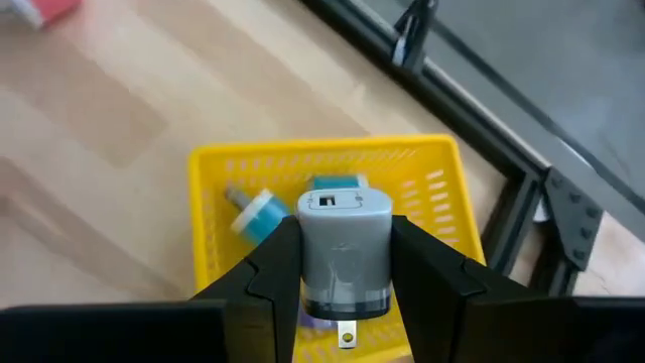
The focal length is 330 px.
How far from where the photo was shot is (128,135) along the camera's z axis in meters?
0.203

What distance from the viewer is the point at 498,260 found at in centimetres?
24.0

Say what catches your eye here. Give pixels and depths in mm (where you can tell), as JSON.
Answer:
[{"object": "socket", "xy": [328, 202], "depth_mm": 106}, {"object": "grey-white charger block", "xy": [343, 237], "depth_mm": 98}, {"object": "black frame rail", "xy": [474, 120], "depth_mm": 262}, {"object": "yellow mesh tray", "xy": [218, 172]}]

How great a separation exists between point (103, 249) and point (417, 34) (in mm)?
254

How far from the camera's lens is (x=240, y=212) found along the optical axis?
20.0 cm

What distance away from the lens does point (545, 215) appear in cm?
26.0

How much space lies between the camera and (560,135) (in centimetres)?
143.3

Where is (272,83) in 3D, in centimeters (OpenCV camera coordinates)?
(-3.5, -6.9, 23.9)

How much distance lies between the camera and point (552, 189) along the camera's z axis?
263 mm

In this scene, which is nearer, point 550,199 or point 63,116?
point 63,116

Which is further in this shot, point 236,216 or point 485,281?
point 236,216

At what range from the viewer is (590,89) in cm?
156.6

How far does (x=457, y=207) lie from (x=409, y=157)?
1.66 inches

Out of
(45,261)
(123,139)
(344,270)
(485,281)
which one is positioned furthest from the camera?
(123,139)

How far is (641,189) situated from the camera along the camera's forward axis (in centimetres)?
149.8

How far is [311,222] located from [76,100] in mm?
188

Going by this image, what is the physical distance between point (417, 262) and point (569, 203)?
26.0cm

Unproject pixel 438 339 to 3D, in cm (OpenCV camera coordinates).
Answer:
(2.5, 3.4, 7.0)
